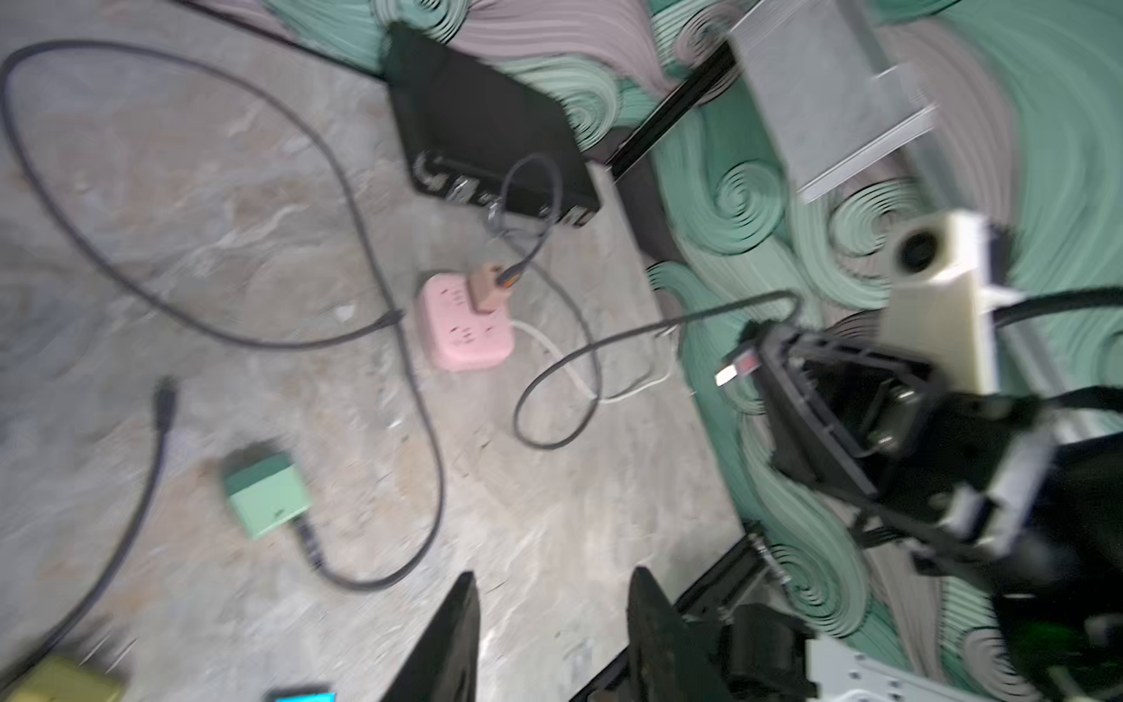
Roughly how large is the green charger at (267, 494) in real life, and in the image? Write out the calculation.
True size: about 4.4 cm
Opposite edges: (253, 464), (282, 524)
Size in the image = sqrt((282 - 253)^2 + (524 - 464)^2) = 67 px
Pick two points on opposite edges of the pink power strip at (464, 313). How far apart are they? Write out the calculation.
True size: about 10.2 cm
Opposite edges: (459, 274), (472, 370)
Size in the image = sqrt((472 - 459)^2 + (370 - 274)^2) = 97 px
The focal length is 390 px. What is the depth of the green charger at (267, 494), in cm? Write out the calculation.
Distance from the camera = focal length * true size / size in the image = 390 * 4.4 / 67 = 25.6 cm
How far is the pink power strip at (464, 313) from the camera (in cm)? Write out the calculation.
Distance from the camera = focal length * true size / size in the image = 390 * 10.2 / 97 = 41.0 cm
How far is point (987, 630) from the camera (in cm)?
51.6
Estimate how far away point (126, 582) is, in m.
0.240
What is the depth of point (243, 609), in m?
0.267
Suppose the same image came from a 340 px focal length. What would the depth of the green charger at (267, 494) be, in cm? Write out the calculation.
Distance from the camera = focal length * true size / size in the image = 340 * 4.4 / 67 = 22.3 cm
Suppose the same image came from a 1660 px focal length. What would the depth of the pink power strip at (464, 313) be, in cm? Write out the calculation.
Distance from the camera = focal length * true size / size in the image = 1660 * 10.2 / 97 = 174.6 cm
